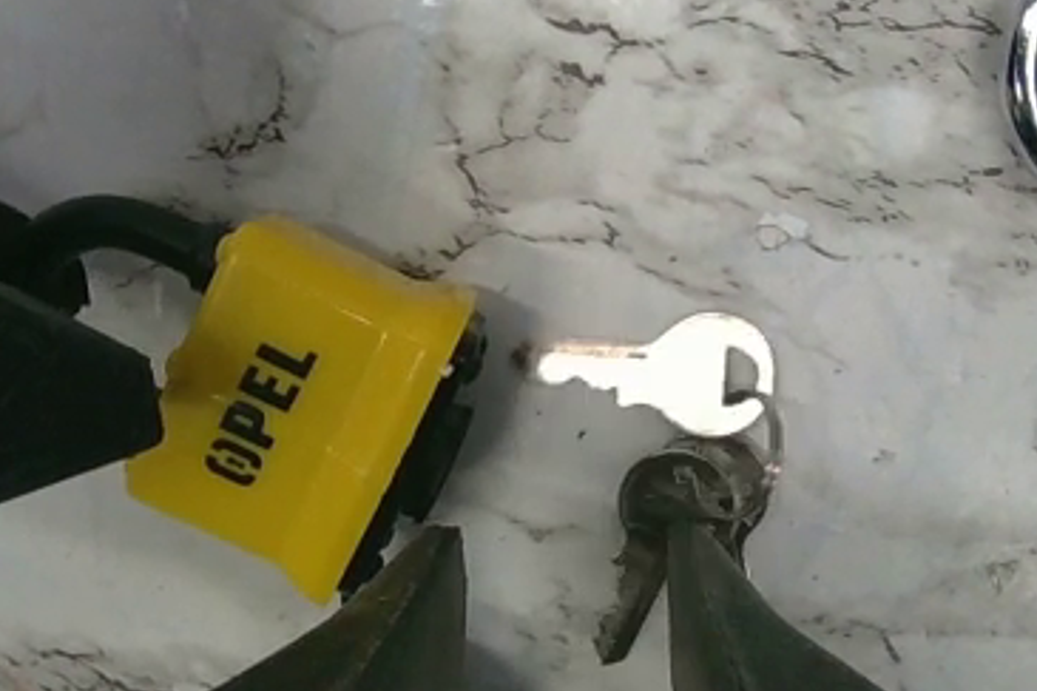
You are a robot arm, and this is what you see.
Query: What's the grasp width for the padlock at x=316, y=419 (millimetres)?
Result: 43mm, roughly.
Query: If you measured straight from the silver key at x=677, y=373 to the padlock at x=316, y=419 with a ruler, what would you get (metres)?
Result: Straight line: 0.056m.
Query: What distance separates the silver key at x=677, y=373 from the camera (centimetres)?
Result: Roughly 17.4cm.
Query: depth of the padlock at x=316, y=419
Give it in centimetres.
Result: 15.2cm, roughly.
